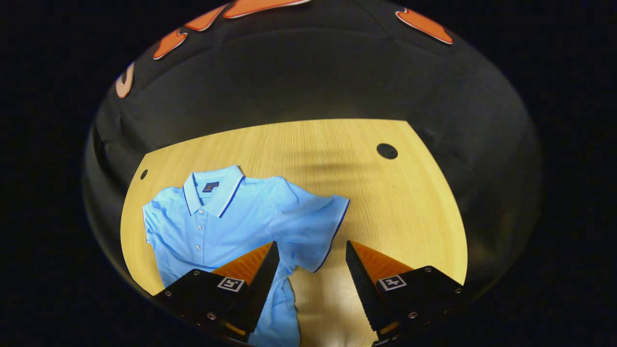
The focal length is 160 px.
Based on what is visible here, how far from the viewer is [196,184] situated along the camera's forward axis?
0.958ft

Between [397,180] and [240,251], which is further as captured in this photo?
[397,180]

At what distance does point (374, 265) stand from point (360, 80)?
0.369 meters

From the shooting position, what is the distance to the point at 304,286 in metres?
0.175

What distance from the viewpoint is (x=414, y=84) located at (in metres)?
0.244

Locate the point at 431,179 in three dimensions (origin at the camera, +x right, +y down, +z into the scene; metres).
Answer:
(0.277, 0.006, 0.273)

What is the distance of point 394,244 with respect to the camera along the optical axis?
0.204 metres

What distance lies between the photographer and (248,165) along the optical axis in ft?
1.062

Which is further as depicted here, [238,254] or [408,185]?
[408,185]

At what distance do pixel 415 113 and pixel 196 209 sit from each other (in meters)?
0.628

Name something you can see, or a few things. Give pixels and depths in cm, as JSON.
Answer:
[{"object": "wooden table", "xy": [385, 202], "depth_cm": 25.3}, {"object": "light blue polo shirt", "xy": [217, 226], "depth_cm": 23.3}]

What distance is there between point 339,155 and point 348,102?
0.164 m

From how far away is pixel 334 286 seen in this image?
0.567 feet

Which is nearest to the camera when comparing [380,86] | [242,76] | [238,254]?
[238,254]

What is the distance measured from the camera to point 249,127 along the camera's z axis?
1.341 feet

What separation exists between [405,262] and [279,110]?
460 mm

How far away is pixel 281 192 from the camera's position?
0.876 ft

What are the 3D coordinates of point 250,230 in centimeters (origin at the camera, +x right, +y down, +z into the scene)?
(-9.5, 9.7, 22.4)
